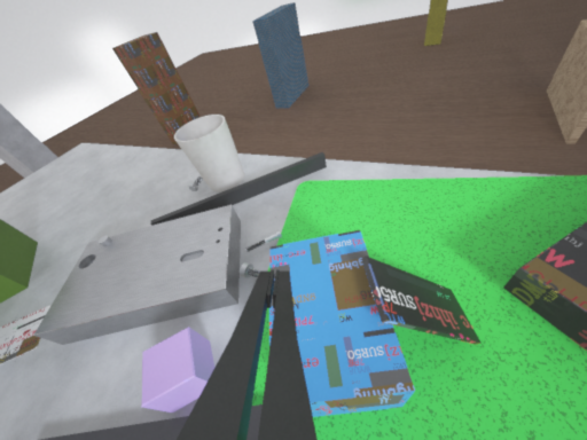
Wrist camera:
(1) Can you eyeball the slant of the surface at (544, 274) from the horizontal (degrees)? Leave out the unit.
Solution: 1
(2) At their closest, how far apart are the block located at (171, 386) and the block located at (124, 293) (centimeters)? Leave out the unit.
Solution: 3.0
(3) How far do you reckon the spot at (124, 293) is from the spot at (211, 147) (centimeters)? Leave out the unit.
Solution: 19.6
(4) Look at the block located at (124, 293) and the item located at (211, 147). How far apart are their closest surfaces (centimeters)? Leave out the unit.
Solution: 7.3
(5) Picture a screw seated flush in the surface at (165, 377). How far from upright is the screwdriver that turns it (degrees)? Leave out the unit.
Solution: 0
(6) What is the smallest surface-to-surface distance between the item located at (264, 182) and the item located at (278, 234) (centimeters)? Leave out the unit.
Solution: 8.9
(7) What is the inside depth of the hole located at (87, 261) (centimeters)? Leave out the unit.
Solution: 0.9
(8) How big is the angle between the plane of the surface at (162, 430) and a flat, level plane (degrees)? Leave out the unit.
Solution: 0
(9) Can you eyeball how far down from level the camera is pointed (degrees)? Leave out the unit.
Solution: 45
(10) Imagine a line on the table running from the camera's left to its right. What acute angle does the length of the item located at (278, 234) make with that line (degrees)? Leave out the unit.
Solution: 23
